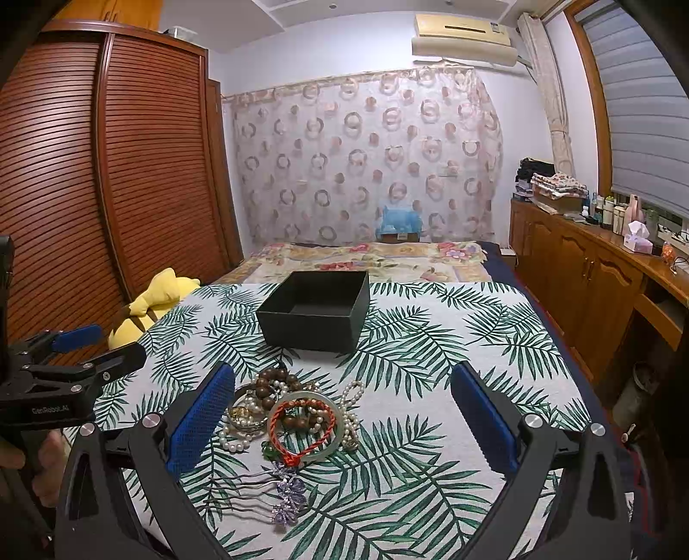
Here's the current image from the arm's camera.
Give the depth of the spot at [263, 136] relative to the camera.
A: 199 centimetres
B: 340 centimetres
A
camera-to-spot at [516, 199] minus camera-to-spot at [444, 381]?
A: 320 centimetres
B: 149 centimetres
B
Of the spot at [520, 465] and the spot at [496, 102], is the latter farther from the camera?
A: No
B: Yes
B
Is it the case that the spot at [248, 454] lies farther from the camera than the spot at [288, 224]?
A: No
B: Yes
A
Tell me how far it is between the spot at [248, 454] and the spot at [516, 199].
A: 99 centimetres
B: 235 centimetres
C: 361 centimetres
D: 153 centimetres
B
